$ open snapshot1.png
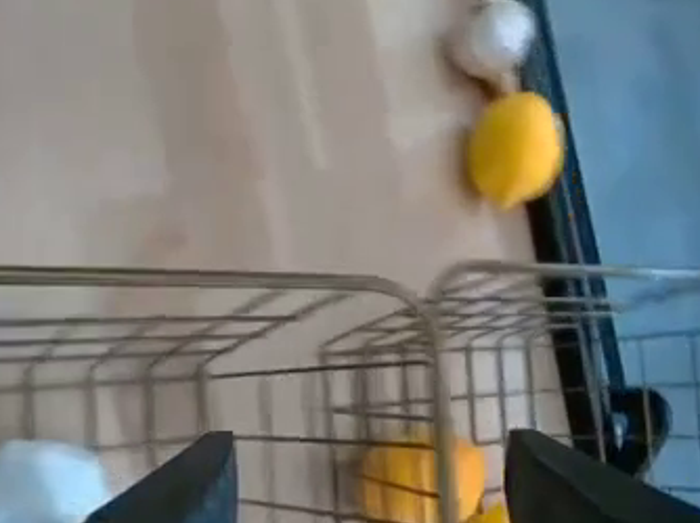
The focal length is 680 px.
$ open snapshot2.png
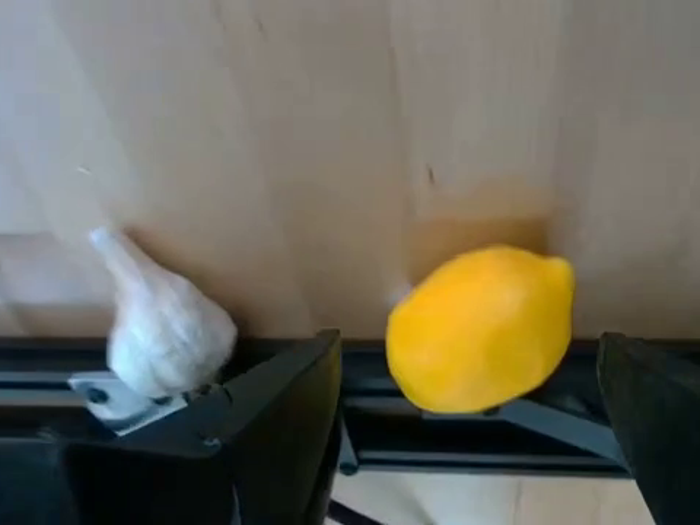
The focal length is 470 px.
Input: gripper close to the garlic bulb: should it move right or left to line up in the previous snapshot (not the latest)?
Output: Left
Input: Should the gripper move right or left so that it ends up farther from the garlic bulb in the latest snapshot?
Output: Right
